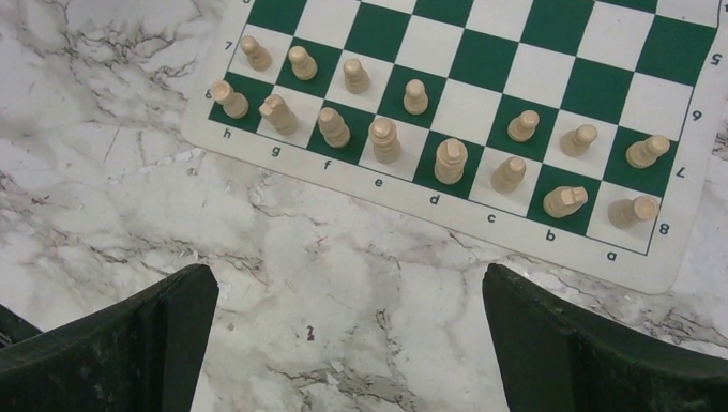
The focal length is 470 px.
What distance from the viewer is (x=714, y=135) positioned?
283mm

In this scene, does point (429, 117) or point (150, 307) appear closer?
point (150, 307)

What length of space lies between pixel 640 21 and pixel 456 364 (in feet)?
0.809

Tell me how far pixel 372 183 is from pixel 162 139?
0.153 meters

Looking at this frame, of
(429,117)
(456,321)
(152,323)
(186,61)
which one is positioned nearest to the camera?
(152,323)

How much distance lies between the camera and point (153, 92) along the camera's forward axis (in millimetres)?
333

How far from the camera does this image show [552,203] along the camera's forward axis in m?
0.270

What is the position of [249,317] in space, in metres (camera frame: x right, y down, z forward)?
(-0.074, 0.073, 0.301)

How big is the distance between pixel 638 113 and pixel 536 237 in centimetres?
10.1

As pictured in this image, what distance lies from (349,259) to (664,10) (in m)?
0.256

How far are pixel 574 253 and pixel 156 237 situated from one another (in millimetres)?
273

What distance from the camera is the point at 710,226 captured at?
276 mm

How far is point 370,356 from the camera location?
28.8 cm

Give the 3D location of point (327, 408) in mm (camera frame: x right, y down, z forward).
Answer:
(-23, 126, 287)

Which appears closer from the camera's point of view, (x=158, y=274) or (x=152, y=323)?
(x=152, y=323)

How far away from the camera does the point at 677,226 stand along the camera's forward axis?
277 millimetres

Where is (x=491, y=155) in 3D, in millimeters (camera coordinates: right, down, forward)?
(81, -32, 297)

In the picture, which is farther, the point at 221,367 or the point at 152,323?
the point at 221,367

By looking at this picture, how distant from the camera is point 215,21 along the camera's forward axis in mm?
336

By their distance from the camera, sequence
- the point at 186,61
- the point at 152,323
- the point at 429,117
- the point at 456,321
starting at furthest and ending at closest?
the point at 186,61 → the point at 429,117 → the point at 456,321 → the point at 152,323

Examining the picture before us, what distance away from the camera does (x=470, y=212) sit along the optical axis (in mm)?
293

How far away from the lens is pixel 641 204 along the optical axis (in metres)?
0.254

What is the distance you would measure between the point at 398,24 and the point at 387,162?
9.7cm
